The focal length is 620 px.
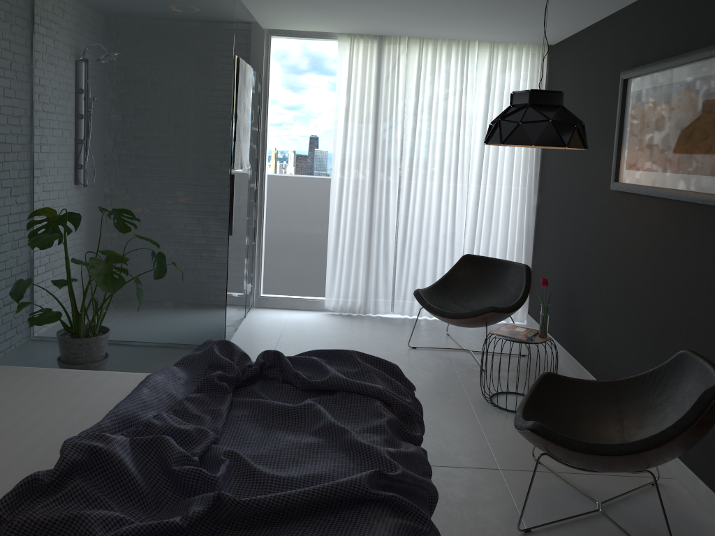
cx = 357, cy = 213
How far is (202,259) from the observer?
4.41m

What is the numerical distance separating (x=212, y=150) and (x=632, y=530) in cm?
330

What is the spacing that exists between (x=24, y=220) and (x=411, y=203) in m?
3.07

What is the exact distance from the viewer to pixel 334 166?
17.9ft

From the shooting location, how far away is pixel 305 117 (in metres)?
5.55

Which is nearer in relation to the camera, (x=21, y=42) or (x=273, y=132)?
(x=21, y=42)

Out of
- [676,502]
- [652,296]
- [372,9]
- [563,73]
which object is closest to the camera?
[676,502]

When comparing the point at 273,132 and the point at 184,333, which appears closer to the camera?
the point at 184,333

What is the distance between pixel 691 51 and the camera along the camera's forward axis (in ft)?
10.0

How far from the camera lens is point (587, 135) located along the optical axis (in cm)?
439

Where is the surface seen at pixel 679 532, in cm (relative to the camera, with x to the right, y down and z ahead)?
(133, 132, 255)

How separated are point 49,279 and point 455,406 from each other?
2.97 m

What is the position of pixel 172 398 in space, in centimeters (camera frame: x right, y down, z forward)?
(-68, 68, 225)

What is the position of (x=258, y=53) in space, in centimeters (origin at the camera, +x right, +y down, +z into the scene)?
(-87, -140, 541)

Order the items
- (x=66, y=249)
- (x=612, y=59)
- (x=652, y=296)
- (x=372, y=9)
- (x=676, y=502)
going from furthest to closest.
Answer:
(x=372, y=9)
(x=612, y=59)
(x=66, y=249)
(x=652, y=296)
(x=676, y=502)

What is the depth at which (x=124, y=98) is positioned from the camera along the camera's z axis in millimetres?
4295

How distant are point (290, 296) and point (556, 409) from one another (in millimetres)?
3203

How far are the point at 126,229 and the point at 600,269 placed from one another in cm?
310

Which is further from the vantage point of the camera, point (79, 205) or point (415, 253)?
point (415, 253)

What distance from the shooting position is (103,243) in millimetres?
4399

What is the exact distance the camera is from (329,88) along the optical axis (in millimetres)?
5525

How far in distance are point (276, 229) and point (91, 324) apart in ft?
6.91

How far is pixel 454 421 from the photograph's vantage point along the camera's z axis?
3.49 meters
